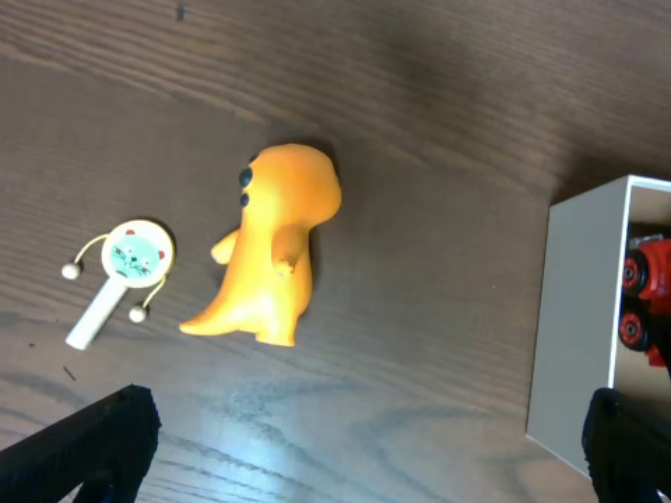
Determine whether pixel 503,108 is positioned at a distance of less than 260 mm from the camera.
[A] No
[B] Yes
[A] No
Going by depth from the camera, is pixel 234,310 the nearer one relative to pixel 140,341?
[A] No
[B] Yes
[B] Yes
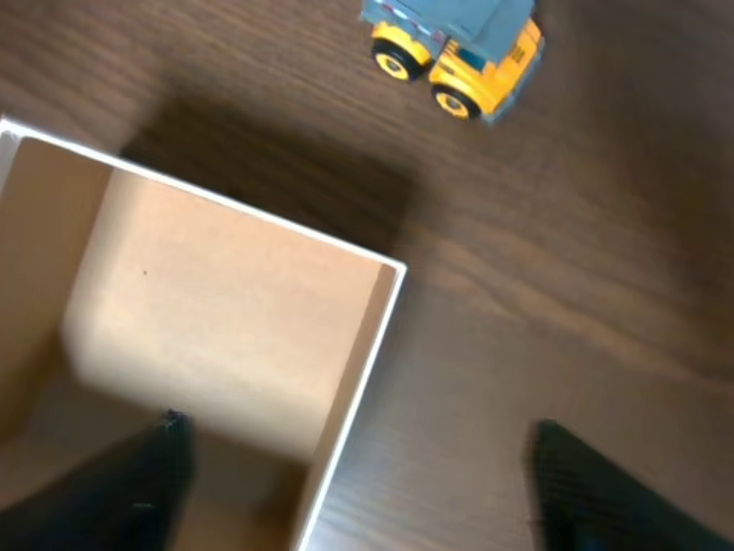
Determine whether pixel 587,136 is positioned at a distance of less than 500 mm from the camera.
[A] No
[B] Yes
[B] Yes
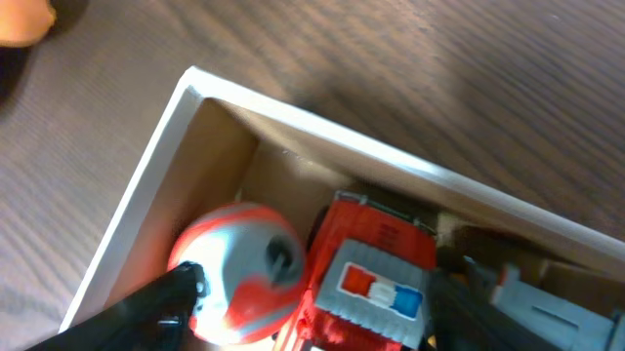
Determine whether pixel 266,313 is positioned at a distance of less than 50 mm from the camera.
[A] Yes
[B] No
[B] No
